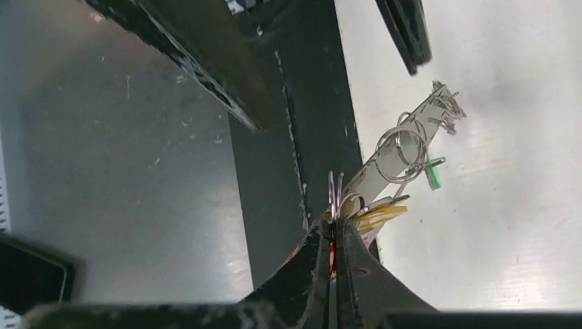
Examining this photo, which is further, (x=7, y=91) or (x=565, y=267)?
(x=7, y=91)

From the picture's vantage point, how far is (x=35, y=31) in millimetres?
564

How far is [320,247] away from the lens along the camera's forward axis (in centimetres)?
11.3

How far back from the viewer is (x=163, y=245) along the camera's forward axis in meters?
0.47

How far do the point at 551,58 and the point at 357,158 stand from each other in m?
0.17

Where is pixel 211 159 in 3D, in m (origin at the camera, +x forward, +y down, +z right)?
(0.445, -0.005, -0.078)

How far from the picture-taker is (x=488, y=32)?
1.104 feet

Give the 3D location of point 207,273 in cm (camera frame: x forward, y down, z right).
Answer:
(44.2, 11.0, -8.3)

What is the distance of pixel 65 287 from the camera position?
508 mm

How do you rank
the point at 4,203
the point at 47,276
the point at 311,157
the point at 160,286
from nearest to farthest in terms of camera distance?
1. the point at 311,157
2. the point at 160,286
3. the point at 47,276
4. the point at 4,203

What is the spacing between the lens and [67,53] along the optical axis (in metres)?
0.54

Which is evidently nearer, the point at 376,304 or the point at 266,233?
the point at 376,304

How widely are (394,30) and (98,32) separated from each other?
19.21 inches

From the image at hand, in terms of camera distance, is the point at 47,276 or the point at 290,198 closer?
the point at 290,198

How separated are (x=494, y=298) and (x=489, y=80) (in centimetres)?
17.5

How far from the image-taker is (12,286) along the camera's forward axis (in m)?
0.54

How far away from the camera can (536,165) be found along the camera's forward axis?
1.039ft

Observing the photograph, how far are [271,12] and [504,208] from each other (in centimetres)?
27.8

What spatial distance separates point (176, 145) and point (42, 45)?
0.24m

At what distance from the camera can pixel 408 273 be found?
1.166 ft

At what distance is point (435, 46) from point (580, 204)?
6.68 inches

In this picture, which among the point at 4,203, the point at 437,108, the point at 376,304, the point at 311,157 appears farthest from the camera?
the point at 4,203

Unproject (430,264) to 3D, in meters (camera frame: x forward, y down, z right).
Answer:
(0.348, 0.084, 0.117)
